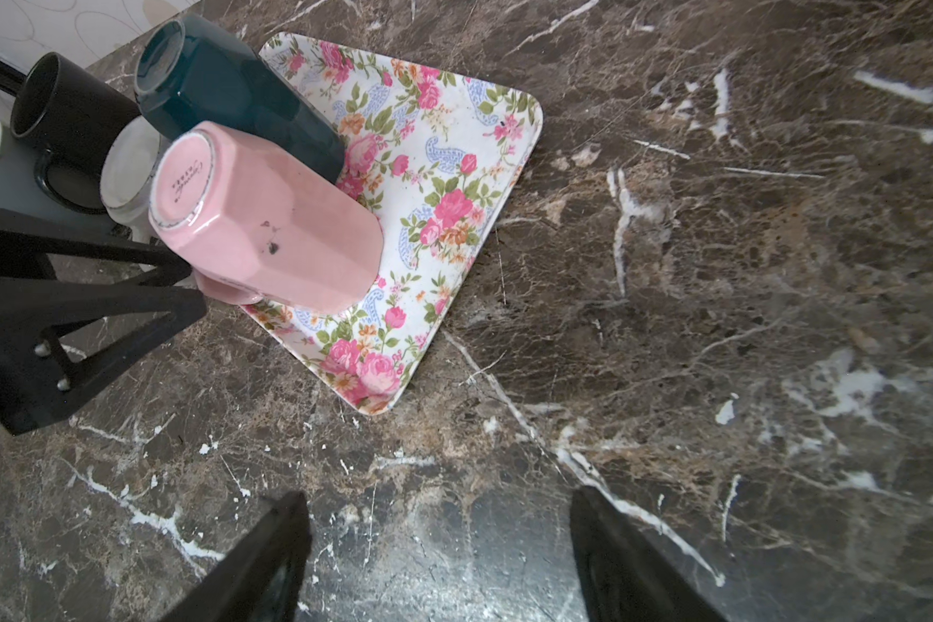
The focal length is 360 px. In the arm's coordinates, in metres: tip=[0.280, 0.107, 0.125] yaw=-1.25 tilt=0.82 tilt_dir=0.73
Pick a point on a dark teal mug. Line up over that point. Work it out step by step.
Dark teal mug: pixel (202, 77)
Going straight down, the gripper lands at: (522, 454)
Gap right in the image ≈ -0.142 m
Gap up in the image ≈ 0.191 m
Image right, in the arm's axes = (cos(yaw), sin(yaw)) = (cos(-1.25), sin(-1.25)) = (0.315, -0.949)
Image up, in the arm's axes = (-sin(yaw), cos(yaw)) = (0.949, 0.315)
Move = gap right * image right + gap up * image up = -0.142 * (0.315, -0.949) + 0.191 * (0.949, 0.315) = (0.137, 0.195) m
Goal = tip + move = (0.280, 0.107) + (0.137, 0.195) = (0.417, 0.302) m
Length of the move = sqrt(0.137^2 + 0.195^2) = 0.238 m
Lined up already (within 0.02 m)? 0.238 >= 0.02, so no
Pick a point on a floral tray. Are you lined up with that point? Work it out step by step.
Floral tray: pixel (440, 133)
Going straight down, the gripper lands at: (522, 454)
Gap right in the image ≈ -0.044 m
Gap up in the image ≈ 0.202 m
Image right, in the arm's axes = (cos(yaw), sin(yaw)) = (cos(-1.25), sin(-1.25)) = (0.315, -0.949)
Image up, in the arm's axes = (-sin(yaw), cos(yaw)) = (0.949, 0.315)
Move = gap right * image right + gap up * image up = -0.044 * (0.315, -0.949) + 0.202 * (0.949, 0.315) = (0.178, 0.105) m
Goal = tip + move = (0.280, 0.107) + (0.178, 0.105) = (0.458, 0.212) m
Length of the move = sqrt(0.178^2 + 0.105^2) = 0.207 m
Lined up (within 0.02 m)? 0.207 >= 0.02, so no
